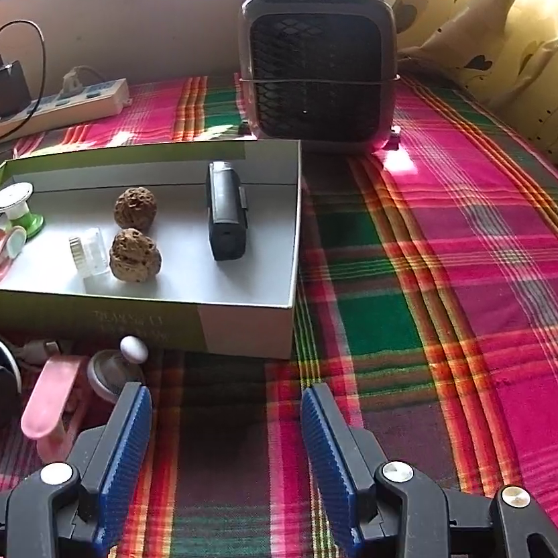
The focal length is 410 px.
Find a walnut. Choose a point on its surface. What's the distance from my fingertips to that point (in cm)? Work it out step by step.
Where the fingertips would meet: at (225, 403), depth ~ 12.9 cm
Walnut: at (133, 253), depth ~ 20.9 cm
Forward = object depth - fingertip depth = 20.9 - 12.9 = 8.0 cm
Right of the fingertips ~ -4.7 cm
Down from the fingertips ~ -5.5 cm
Total distance = sqrt(forward**2 + right**2 + down**2) = sqrt(8.0**2 + (-4.7)**2 + (-5.5)**2) = 10.8 cm
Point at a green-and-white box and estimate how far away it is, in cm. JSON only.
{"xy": [231, 307], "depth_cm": 16.3}
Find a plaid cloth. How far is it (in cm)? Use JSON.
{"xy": [473, 316], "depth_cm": 18.5}
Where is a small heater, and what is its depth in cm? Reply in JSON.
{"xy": [316, 47], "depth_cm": 24.8}
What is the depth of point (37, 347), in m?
0.182
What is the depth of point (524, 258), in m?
0.208
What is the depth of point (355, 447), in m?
0.086
